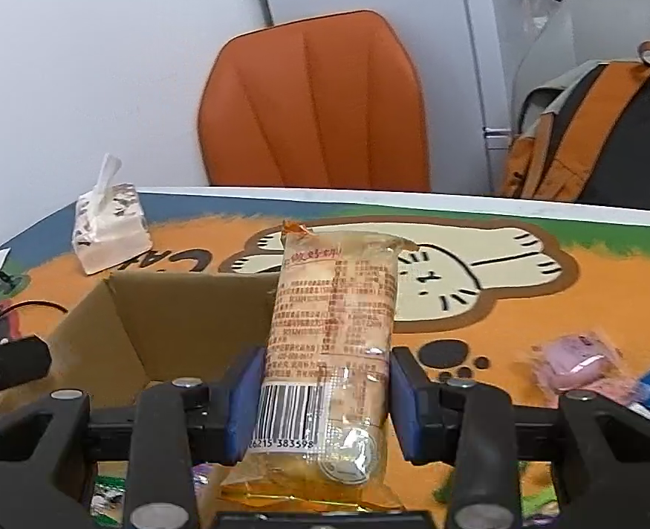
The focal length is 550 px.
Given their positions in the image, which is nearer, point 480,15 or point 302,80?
point 480,15

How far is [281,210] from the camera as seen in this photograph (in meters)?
0.66

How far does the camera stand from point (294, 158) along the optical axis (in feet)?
3.89

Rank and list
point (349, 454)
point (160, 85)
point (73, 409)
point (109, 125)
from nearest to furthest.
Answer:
point (73, 409) < point (349, 454) < point (109, 125) < point (160, 85)

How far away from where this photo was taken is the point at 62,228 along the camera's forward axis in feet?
2.60

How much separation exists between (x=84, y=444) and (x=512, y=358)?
0.33 m

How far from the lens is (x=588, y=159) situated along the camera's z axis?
27.97 inches

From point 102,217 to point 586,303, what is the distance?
51.6 cm

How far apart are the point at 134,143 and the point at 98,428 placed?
1.01 meters

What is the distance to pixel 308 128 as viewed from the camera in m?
1.17

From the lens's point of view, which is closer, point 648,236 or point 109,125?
point 648,236

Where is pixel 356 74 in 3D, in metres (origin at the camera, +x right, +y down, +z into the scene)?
(0.066, -0.386, 1.086)

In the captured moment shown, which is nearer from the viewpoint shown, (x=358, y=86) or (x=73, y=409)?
(x=73, y=409)

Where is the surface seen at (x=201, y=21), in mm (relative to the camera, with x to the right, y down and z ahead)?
(-267, -519, 1098)

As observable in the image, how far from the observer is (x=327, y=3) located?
114.1 cm

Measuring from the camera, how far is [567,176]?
28.47 inches

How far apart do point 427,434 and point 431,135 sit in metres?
1.17

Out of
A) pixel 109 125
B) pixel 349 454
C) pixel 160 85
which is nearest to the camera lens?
pixel 349 454

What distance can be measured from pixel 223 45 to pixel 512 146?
0.68 meters

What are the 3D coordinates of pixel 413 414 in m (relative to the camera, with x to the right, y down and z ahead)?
(0.017, 0.029, 0.103)

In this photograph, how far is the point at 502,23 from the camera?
1.06 metres

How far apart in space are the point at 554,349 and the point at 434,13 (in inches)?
36.23

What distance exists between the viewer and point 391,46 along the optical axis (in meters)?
1.04
